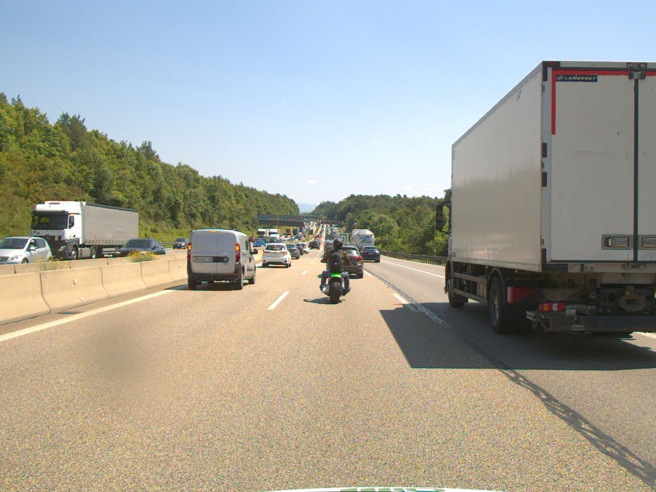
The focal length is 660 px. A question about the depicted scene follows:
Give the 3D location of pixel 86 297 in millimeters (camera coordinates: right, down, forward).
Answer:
(-5733, 1175, 16000)

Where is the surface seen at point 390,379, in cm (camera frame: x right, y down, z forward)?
(72, 146, 760)

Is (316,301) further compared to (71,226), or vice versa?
(71,226)

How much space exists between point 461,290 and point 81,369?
9658 millimetres

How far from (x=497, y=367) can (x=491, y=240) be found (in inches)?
163

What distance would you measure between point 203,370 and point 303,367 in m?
1.23

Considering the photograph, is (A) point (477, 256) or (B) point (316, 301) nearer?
(A) point (477, 256)

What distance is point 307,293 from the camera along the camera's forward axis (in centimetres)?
2083

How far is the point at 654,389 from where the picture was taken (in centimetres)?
724

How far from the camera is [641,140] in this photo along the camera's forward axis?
27.7 feet

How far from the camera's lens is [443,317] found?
1443 cm

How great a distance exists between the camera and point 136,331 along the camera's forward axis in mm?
11683

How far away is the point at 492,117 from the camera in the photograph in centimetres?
1203

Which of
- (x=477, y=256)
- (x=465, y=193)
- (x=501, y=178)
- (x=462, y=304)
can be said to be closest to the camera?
(x=501, y=178)

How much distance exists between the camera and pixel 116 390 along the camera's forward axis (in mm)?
7078

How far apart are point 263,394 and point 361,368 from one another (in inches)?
70.7

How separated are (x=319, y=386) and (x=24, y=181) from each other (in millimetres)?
79334

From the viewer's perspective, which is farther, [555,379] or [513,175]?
[513,175]

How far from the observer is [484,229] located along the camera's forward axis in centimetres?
1273

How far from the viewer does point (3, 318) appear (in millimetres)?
12035

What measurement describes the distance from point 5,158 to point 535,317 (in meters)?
74.8

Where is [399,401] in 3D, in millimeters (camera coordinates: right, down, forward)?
(702, 1451, 6473)

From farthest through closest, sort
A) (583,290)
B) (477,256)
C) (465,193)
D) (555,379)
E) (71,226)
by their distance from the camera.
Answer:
(71,226), (465,193), (477,256), (583,290), (555,379)
